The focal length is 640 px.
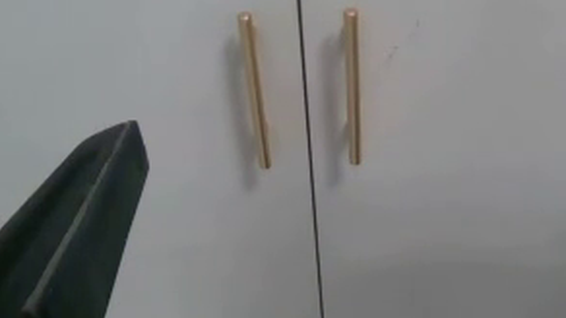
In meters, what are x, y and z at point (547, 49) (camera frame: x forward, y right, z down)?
(0.510, 0.221, -0.092)

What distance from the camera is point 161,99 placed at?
0.536m

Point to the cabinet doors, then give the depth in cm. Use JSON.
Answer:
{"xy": [495, 198], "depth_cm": 61.3}

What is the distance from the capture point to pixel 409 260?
26.23 inches

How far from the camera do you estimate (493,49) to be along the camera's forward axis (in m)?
0.511

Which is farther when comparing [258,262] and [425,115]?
[258,262]

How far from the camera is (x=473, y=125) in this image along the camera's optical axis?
557mm

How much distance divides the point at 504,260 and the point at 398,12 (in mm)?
327

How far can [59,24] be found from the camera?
492 mm

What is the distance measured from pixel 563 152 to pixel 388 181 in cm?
16.8

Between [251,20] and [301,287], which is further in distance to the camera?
[301,287]

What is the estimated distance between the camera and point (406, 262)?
66.8 cm

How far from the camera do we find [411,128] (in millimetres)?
559

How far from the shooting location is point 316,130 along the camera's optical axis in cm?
55.9

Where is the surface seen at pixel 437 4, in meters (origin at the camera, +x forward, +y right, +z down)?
(0.486, 0.121, -0.121)

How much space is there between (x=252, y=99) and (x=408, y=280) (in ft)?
0.979

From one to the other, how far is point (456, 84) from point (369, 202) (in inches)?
5.87

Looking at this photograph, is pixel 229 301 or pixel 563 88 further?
pixel 229 301
